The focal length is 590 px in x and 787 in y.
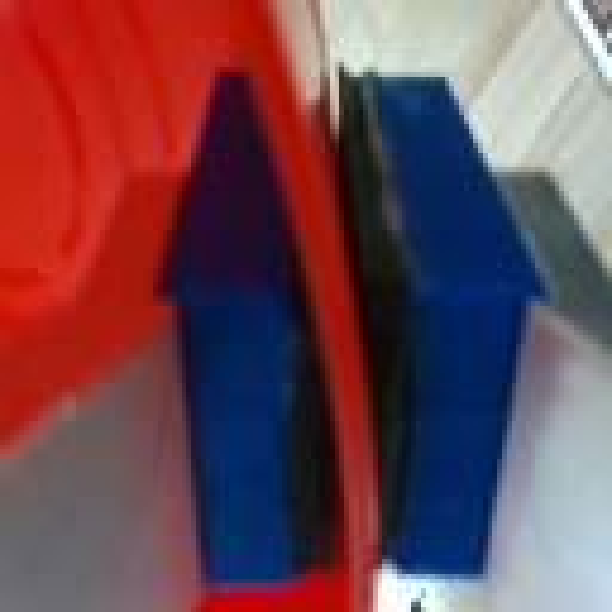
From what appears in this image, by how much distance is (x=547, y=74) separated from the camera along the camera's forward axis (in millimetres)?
631

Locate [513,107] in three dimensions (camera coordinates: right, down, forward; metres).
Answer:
(0.220, -0.157, 0.633)

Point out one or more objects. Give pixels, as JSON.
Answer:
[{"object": "glossy red bowl", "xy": [98, 217]}]

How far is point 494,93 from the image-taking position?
62.8cm

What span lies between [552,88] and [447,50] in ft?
0.39

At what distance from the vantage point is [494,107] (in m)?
0.63

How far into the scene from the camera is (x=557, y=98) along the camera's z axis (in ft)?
2.09

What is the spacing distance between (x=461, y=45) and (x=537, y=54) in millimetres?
83

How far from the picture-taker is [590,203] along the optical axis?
66.5cm

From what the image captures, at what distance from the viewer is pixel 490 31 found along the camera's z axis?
0.62 m

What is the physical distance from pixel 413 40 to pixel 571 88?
0.573ft

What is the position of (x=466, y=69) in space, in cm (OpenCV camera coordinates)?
(16.7, -18.4, 62.2)

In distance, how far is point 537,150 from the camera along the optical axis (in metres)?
0.65

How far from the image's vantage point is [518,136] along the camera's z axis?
639 mm
